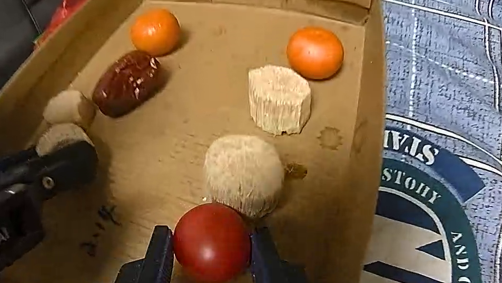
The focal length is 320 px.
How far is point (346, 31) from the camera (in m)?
0.20
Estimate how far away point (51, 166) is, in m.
0.12
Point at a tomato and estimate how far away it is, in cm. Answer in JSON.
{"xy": [211, 243], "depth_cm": 10.7}
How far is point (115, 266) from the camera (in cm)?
14.0
